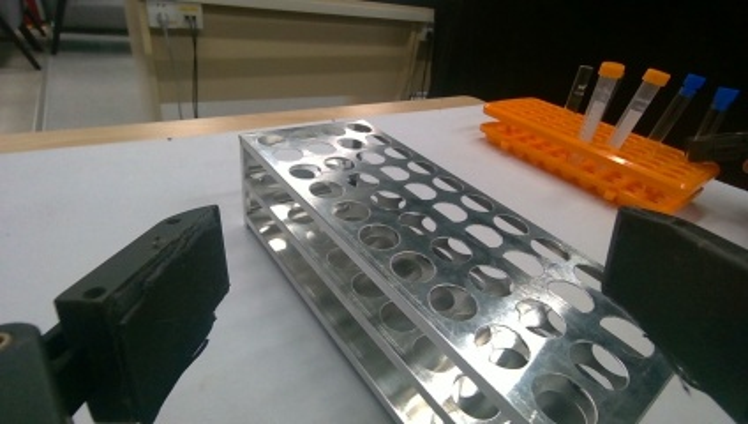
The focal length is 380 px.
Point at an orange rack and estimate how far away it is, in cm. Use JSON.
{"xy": [643, 175], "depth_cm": 37.2}
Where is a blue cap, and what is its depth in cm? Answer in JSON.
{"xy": [694, 80], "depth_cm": 39.1}
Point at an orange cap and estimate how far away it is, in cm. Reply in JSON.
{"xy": [611, 68], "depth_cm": 37.4}
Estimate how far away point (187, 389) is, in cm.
18.0
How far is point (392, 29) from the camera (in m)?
1.777
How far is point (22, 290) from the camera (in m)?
0.213
